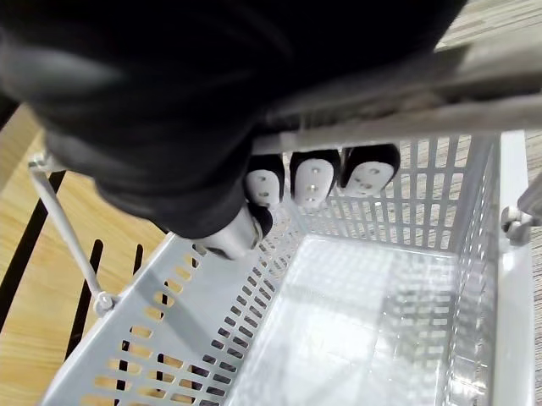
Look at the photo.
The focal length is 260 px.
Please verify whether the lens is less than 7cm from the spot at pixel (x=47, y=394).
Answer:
no
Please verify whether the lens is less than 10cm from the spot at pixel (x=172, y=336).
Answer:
no
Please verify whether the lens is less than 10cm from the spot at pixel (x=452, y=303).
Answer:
no
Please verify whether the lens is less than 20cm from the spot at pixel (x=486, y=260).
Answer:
yes
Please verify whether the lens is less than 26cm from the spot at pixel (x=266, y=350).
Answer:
no
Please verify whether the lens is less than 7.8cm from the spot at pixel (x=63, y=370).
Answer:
no
